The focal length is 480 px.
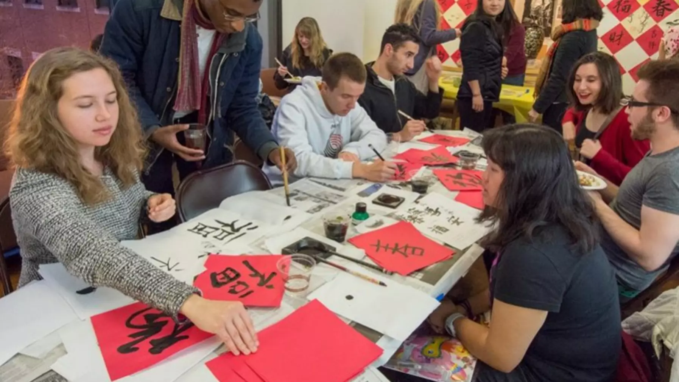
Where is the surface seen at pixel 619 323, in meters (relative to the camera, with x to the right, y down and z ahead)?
(0.73, 0.34, 1.25)

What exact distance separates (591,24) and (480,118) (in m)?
1.01

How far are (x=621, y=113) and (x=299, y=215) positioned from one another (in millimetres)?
1702

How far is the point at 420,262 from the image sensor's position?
1.36 meters

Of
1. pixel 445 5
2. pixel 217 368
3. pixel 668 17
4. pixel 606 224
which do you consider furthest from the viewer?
pixel 445 5

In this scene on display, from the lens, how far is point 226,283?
120cm

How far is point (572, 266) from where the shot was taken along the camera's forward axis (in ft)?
3.67

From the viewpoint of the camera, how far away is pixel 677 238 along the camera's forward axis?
4.79ft

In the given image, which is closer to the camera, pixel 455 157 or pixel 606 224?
pixel 606 224

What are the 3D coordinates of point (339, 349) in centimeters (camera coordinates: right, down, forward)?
(0, 32, 98)

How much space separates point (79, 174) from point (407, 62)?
202cm

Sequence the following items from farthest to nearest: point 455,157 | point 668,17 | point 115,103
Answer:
point 668,17
point 455,157
point 115,103

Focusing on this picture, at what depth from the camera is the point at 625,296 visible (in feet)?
5.69

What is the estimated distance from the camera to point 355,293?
118cm

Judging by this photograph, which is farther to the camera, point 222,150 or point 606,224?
point 222,150

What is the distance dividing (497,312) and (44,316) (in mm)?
1017

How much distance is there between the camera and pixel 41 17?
305 cm

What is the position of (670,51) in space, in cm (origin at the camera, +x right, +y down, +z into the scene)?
(232, -98, 339)

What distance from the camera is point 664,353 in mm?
1125

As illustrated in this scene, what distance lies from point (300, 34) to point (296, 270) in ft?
11.0

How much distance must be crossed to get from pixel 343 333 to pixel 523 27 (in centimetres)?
404

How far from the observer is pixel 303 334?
1.02 m

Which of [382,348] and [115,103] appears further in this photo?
[115,103]
